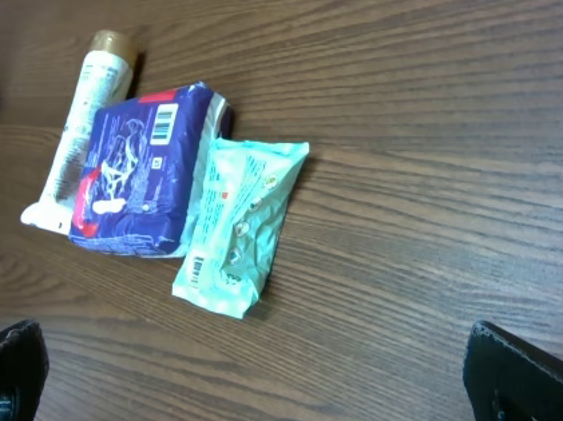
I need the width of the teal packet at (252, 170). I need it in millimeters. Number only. 58
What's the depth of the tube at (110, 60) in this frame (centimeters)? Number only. 40.4
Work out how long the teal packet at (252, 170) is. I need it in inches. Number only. 4.8
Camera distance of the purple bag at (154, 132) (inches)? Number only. 12.9
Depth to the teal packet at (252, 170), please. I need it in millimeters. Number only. 305
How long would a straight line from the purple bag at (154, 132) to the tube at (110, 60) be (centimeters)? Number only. 12.3
